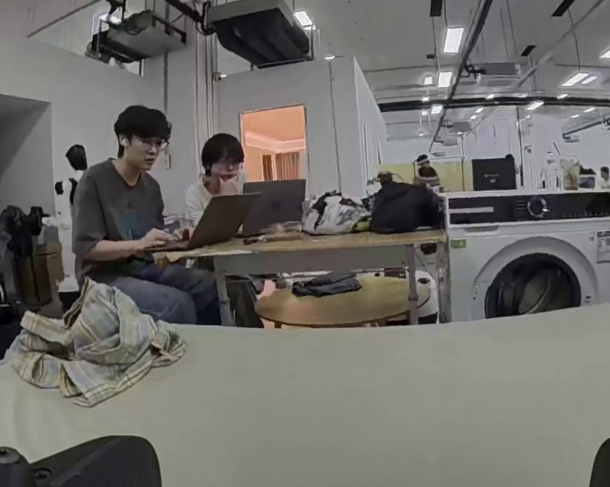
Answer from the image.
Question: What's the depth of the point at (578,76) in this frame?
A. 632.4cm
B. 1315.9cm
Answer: A

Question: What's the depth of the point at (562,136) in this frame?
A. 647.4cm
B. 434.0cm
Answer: A

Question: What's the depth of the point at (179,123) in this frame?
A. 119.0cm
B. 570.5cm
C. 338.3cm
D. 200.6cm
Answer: B

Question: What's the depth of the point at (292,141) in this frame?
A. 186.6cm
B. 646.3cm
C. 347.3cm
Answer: B

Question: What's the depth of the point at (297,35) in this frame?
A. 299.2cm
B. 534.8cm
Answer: B

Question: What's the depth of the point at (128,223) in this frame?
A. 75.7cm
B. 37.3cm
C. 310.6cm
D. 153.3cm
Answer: D

